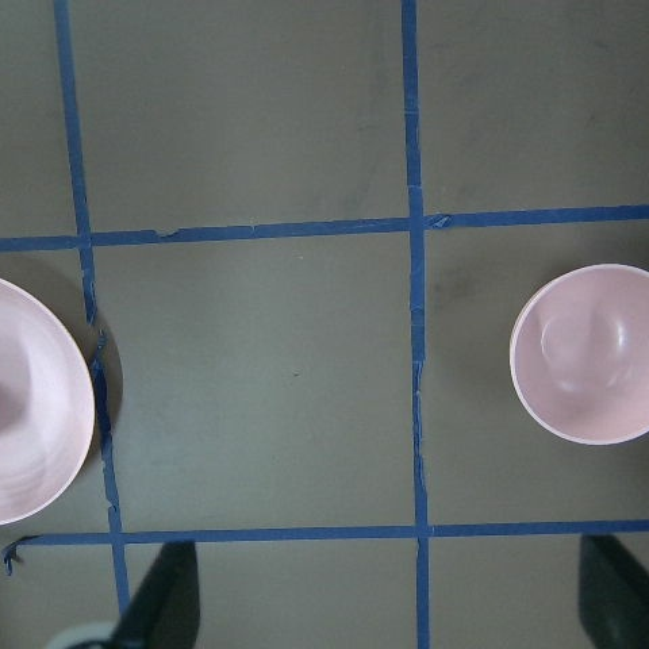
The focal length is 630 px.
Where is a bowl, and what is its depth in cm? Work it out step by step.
Pixel: (603, 354)
Edge pixels: (604, 264), (604, 444)
Size in the image = 444 - 264 = 180 px
True size ≈ 11.8 cm
Depth = focal length · true size / size in the image = 630 · 11.8 / 180 = 41.3 cm
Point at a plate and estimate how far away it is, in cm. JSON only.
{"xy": [18, 460], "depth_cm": 48.0}
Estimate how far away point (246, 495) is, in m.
0.48
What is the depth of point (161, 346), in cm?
46.5
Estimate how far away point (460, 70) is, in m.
0.42
